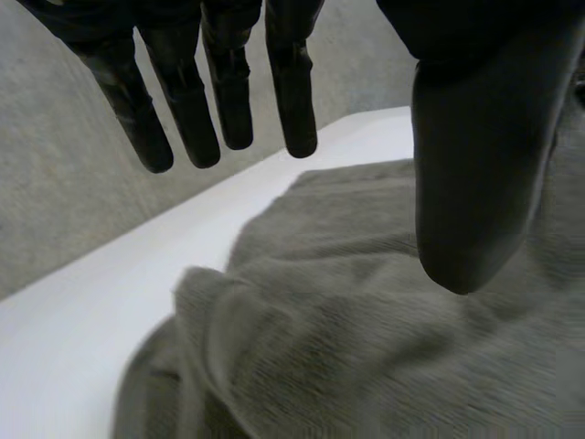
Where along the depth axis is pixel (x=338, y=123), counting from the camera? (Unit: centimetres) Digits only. 101.1
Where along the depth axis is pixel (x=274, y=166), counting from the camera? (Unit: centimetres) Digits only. 79.9
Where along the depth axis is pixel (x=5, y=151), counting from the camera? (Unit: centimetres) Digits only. 53.5
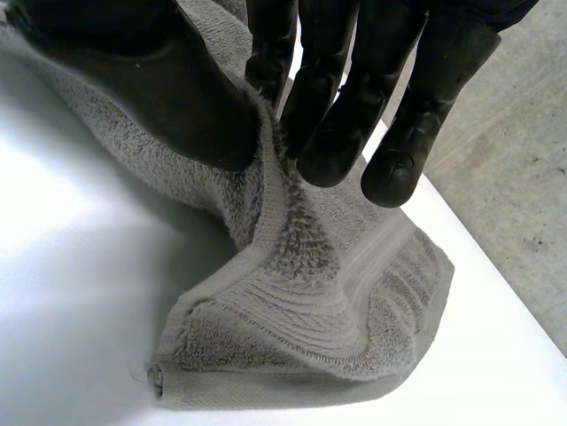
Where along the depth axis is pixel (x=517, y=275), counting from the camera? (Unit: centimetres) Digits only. 58.1
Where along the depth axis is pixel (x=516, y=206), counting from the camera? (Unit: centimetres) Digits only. 58.3
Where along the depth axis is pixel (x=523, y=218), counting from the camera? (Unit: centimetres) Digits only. 57.7
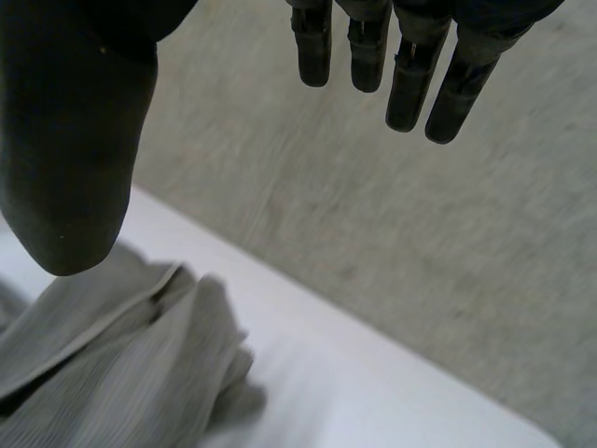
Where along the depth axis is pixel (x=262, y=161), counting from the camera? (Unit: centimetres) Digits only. 71.6
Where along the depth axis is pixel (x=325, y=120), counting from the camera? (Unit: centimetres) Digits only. 66.6
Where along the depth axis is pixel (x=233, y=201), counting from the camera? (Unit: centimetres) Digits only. 74.8
